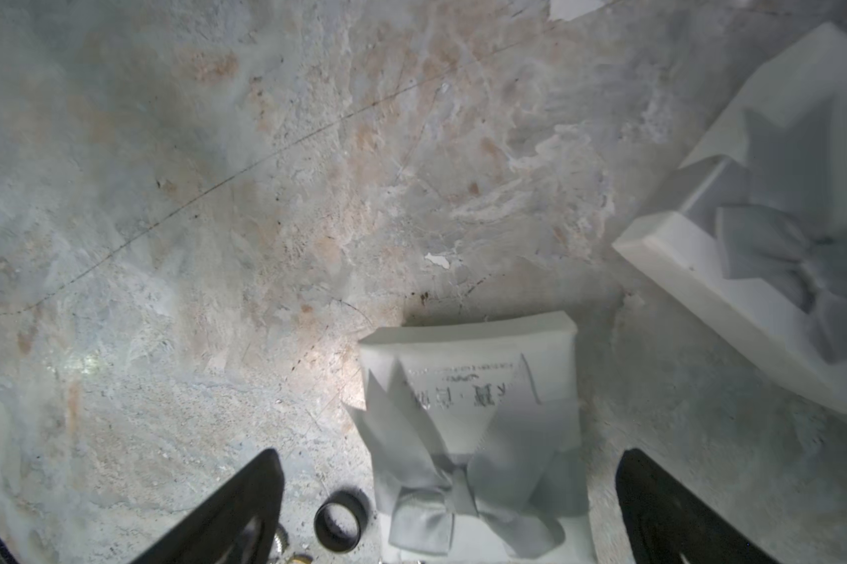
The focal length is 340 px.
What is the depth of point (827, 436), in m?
0.13
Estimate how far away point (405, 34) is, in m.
0.15
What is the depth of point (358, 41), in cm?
15.4
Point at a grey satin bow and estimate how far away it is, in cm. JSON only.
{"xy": [485, 489], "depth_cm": 10.8}
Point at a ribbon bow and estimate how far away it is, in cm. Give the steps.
Position in the image: (771, 234)
Edges: (797, 122), (830, 361)
Apparent span = sqrt((830 - 797)^2 + (361 - 122)^2) = 241 px
Real span: about 6.6 cm
Depth = focal length * real span / apparent span = 340 * 6.6 / 241 = 9.3 cm
